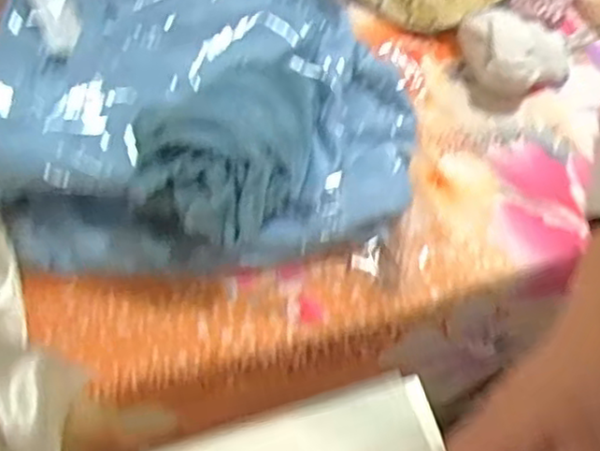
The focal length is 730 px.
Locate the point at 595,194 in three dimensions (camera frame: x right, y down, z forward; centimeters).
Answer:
(14.1, -1.5, 34.2)

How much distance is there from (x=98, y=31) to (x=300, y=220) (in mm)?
234

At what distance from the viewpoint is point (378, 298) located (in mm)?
571

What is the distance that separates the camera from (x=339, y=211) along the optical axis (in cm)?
57.9

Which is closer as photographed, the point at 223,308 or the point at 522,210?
the point at 223,308

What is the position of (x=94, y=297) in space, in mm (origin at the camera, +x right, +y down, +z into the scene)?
(-156, 54, 562)

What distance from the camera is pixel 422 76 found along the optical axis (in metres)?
0.682

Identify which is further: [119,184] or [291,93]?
[291,93]

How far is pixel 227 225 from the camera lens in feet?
1.767

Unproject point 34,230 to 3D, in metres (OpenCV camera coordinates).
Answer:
(-0.204, 0.004, 0.570)

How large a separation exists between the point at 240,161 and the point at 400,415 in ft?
0.757

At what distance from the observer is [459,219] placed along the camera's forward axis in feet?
2.012

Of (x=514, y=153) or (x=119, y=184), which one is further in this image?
(x=514, y=153)

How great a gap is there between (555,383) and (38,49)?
1.543 feet

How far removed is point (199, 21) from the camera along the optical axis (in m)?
0.629

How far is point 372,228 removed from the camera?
588 mm

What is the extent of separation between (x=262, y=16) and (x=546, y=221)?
30.0cm

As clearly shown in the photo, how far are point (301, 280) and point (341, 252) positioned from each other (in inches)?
1.61

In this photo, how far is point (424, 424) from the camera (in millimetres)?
560

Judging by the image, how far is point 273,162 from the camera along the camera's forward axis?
0.554m

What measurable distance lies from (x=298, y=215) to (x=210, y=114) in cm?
10.4
